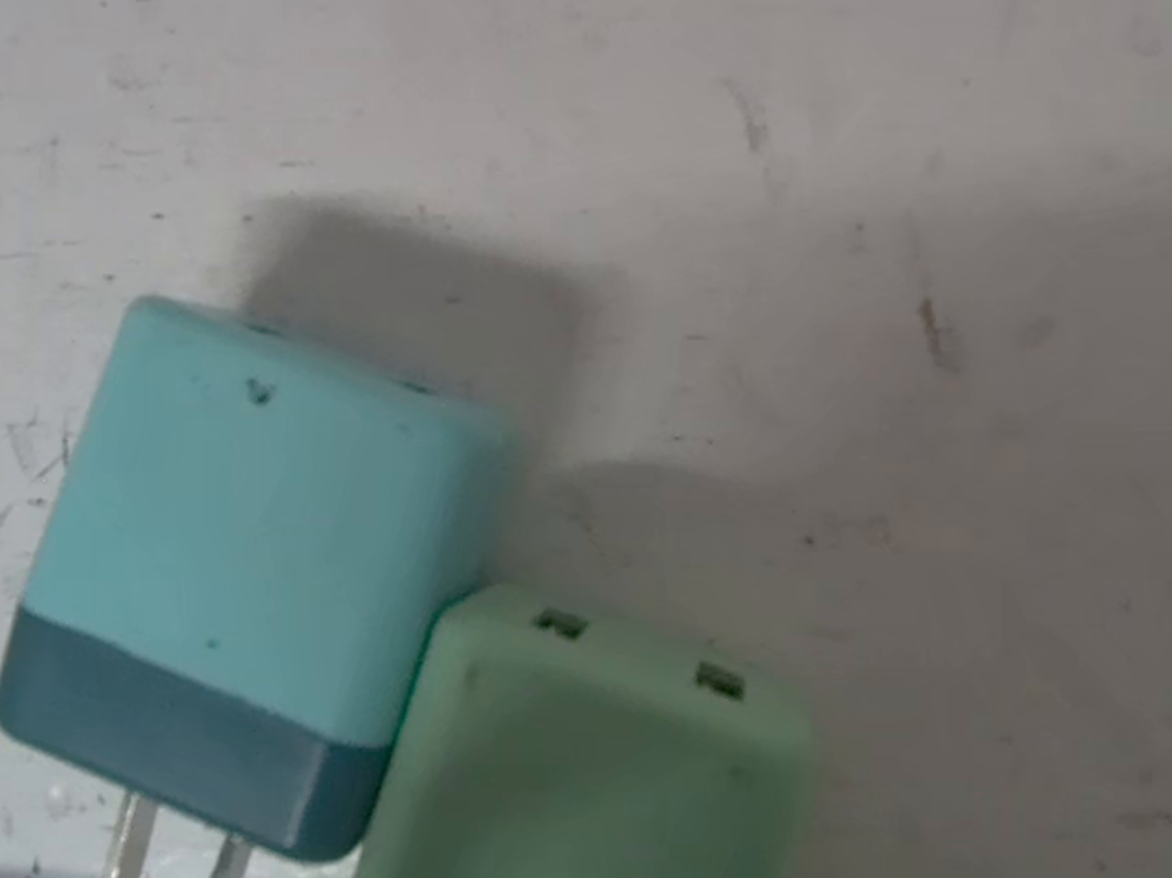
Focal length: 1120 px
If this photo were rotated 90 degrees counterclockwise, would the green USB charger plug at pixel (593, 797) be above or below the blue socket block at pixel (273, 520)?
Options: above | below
above

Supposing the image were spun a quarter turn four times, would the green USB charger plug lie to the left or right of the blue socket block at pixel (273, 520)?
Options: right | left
right

